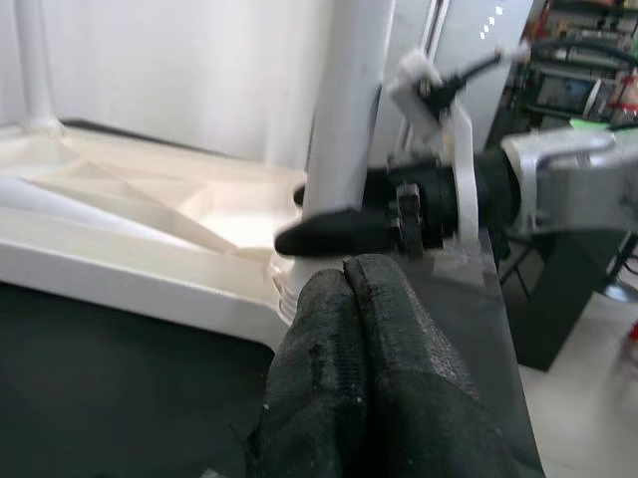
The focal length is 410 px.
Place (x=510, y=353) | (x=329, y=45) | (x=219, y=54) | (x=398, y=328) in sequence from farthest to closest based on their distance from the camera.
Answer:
(x=219, y=54)
(x=510, y=353)
(x=329, y=45)
(x=398, y=328)

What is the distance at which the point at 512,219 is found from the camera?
24.5 cm

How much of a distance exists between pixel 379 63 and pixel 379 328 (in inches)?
6.89

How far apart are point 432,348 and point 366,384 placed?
1.1 cm

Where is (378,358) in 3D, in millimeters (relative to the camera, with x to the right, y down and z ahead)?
(8, 18, 62)

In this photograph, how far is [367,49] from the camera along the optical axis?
203 millimetres

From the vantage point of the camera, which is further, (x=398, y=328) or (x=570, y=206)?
(x=570, y=206)

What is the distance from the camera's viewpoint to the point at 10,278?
261mm

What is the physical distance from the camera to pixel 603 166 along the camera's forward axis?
22.5 centimetres

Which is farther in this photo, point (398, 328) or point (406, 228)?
point (406, 228)

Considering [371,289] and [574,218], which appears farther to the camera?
[574,218]

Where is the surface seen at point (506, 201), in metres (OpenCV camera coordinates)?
(0.106, -0.021, 0.238)

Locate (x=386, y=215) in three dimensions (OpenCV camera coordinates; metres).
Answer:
(0.034, -0.012, 0.227)

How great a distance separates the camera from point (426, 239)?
23.9cm

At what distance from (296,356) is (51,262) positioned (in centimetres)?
25.5

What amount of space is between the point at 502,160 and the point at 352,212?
9.6 cm

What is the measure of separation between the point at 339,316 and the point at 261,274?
0.21 meters

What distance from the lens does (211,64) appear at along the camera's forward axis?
82.5cm

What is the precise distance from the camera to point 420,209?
230mm

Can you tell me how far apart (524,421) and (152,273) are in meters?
0.24

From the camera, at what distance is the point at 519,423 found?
245 millimetres

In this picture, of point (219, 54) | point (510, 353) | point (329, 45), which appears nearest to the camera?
point (329, 45)

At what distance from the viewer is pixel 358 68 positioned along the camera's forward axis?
20.5 centimetres
